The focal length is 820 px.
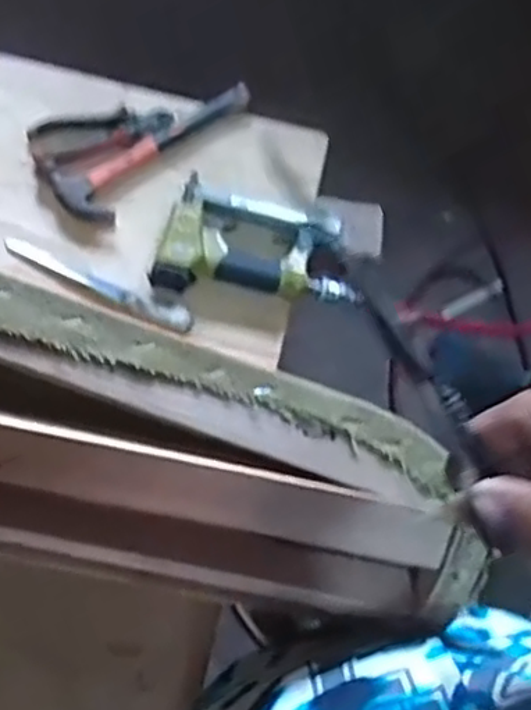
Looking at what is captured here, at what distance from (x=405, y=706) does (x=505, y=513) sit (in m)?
0.114

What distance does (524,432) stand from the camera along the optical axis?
345 mm

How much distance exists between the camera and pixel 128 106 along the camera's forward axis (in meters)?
1.031

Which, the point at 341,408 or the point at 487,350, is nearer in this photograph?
the point at 341,408

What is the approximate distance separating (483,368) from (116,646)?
0.931 metres

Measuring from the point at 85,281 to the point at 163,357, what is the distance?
545mm

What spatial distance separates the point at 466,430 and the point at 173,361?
159 millimetres

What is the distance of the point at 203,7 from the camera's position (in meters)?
2.061

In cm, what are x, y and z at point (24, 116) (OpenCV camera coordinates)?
(-30.0, -28.9, 100.9)

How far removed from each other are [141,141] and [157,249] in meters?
0.135

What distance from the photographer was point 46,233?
966mm

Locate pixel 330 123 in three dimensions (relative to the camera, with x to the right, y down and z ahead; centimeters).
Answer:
(14.1, -56.5, 218.6)

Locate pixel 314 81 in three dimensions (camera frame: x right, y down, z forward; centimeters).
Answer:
(10.1, -65.8, 215.5)

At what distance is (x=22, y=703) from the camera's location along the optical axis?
0.788 meters

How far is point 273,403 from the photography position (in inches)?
17.46

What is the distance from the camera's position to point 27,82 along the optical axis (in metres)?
1.028

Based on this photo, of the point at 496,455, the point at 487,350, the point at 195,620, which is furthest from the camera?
the point at 487,350

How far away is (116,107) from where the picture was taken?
103.2cm

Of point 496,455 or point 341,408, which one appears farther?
point 341,408

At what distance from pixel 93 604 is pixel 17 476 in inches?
17.37

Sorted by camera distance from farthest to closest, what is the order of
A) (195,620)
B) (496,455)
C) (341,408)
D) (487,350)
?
(487,350), (195,620), (341,408), (496,455)

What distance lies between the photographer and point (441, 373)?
60.16 inches

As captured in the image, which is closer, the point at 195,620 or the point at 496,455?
the point at 496,455
